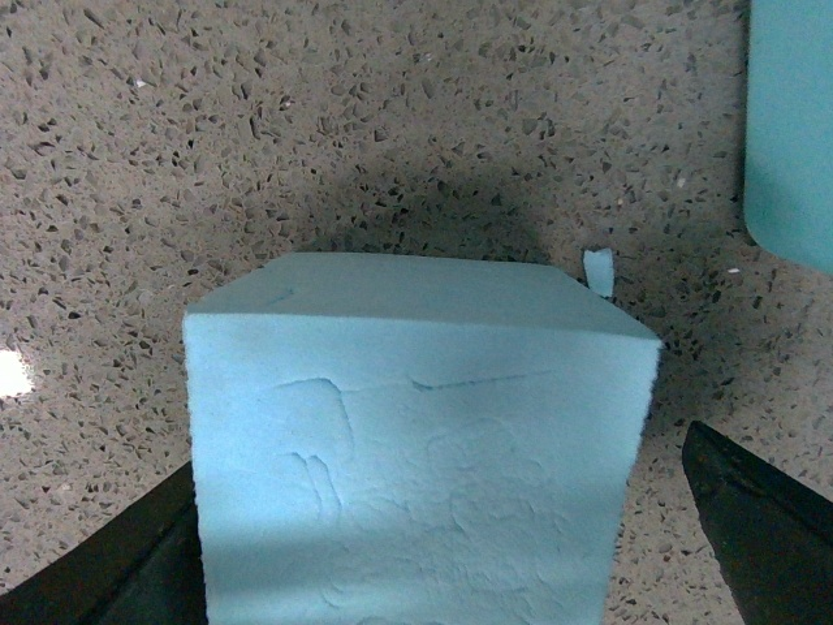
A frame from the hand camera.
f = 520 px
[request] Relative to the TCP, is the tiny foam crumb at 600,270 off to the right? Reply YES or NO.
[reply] YES.
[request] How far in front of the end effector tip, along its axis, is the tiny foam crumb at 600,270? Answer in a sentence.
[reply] The remaining forward travel before the fingers are even with the tiny foam crumb at 600,270 is 2.9 cm.
